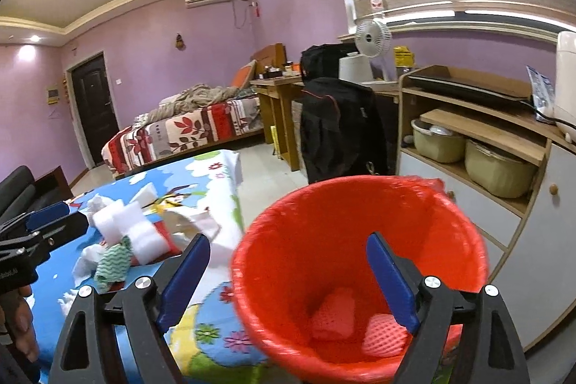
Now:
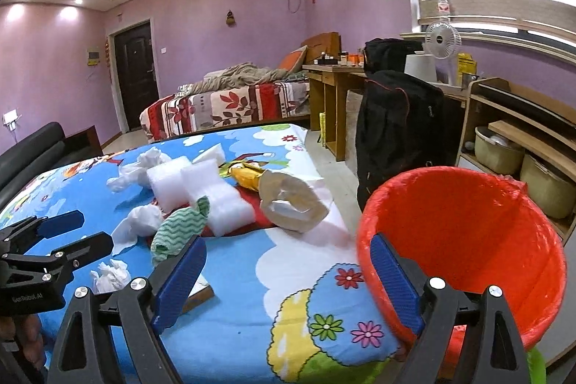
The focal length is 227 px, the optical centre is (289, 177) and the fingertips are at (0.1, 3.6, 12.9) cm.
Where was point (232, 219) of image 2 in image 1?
[150, 250]
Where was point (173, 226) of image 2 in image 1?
[108, 260]
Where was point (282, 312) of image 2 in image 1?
[181, 321]
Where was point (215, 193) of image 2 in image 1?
[138, 231]
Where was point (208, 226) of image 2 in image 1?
[135, 257]
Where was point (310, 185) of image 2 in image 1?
[192, 219]
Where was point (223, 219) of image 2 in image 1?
[144, 251]
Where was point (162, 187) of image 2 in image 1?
[103, 229]
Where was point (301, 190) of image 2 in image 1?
[188, 224]
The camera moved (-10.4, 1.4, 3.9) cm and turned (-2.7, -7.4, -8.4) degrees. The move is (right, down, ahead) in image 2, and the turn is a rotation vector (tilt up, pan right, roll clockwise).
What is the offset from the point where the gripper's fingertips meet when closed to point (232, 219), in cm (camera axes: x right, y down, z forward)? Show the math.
In image 1: (150, 250)
Lens distortion: too large to triangulate
Estimated depth ≈ 24.4 cm
Right of the camera ≈ -6.3 cm
Down from the camera ≈ 4.6 cm
From the fingertips = (right, down, depth) - fingertips = (-6.3, 4.6, 24.4) - (0.1, 3.6, 12.9) = (-6.4, 1.0, 11.5) cm
Would closing now pinch that exact spot? no
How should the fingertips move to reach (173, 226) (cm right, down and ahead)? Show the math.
In image 1: (108, 260)
Lens distortion: too large to triangulate
Estimated depth ≈ 21.0 cm
Right of the camera ≈ -12.1 cm
Down from the camera ≈ 5.1 cm
From the fingertips = (right, down, depth) - fingertips = (-12.1, 5.1, 21.0) - (0.1, 3.6, 12.9) = (-12.2, 1.5, 8.1) cm
Would closing now pinch that exact spot? no
